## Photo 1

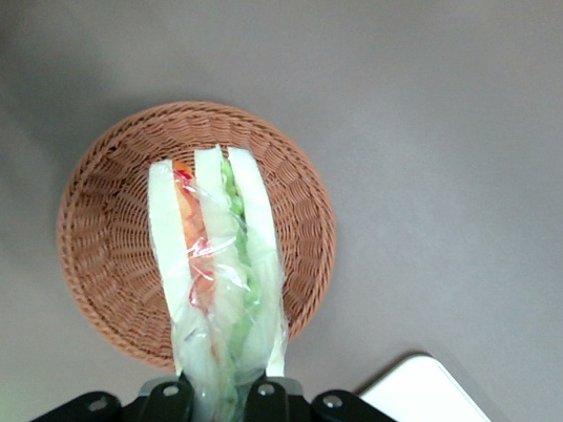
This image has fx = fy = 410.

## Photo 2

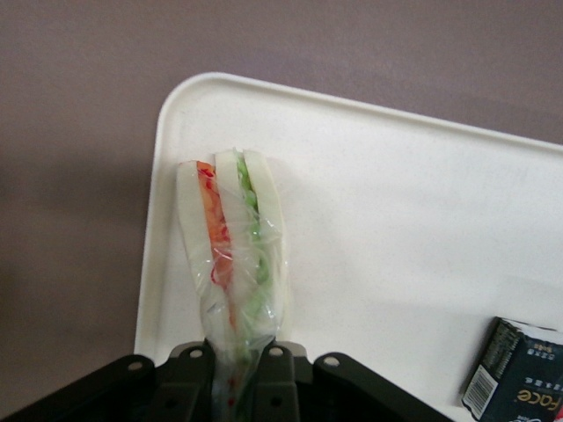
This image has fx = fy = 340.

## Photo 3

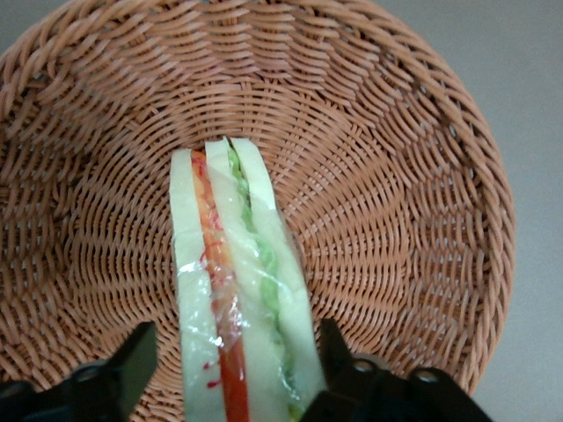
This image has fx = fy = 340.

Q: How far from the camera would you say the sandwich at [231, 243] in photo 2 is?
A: roughly 14.3 cm
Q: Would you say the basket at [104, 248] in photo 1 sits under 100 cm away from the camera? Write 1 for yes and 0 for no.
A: 1
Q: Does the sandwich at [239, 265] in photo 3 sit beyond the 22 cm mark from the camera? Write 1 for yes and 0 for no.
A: 0
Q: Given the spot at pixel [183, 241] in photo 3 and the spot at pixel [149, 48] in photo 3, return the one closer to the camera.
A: the spot at pixel [183, 241] in photo 3
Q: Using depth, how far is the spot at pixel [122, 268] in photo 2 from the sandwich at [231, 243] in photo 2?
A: roughly 11.9 cm
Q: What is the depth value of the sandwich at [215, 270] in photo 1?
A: roughly 14.4 cm
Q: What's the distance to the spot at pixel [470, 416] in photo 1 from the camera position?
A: roughly 52.3 cm
